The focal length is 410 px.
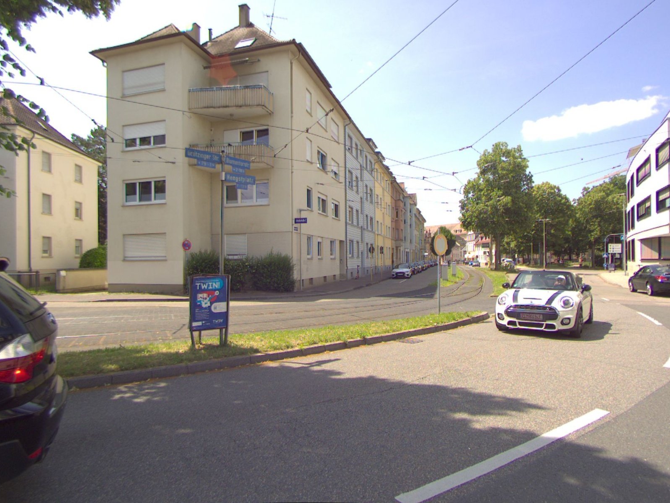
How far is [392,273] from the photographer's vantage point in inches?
1659

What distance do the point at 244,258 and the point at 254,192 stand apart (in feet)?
25.4

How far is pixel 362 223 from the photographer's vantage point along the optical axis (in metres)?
43.7

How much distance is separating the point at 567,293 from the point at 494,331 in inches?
71.0

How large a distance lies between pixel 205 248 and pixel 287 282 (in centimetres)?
559

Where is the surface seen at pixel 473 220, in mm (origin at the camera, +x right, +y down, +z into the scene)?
(18778, -4035, 57498)

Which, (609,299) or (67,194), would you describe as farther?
(67,194)

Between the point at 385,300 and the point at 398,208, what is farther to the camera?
the point at 398,208

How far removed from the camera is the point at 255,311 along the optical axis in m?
13.5

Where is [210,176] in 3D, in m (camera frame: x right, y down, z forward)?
(-7.58, -4.36, 24.57)

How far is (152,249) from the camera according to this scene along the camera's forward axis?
22503mm

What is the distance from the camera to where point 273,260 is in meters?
22.7

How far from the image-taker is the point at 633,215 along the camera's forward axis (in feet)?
128

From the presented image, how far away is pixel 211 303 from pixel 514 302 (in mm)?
6810

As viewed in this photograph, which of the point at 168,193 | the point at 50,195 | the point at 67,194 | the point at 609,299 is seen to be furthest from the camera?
the point at 67,194

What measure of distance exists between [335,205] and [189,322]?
91.0 feet

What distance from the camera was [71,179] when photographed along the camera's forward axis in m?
31.7

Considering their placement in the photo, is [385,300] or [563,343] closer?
[563,343]

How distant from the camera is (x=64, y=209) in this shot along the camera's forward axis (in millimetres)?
30611

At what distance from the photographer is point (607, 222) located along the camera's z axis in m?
80.9

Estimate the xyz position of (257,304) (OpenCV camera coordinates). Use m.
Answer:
(-2.99, 1.95, 15.61)

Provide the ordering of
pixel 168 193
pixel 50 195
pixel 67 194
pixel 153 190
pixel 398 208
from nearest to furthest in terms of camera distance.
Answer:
pixel 168 193, pixel 153 190, pixel 50 195, pixel 67 194, pixel 398 208

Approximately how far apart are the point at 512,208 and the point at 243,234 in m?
46.4
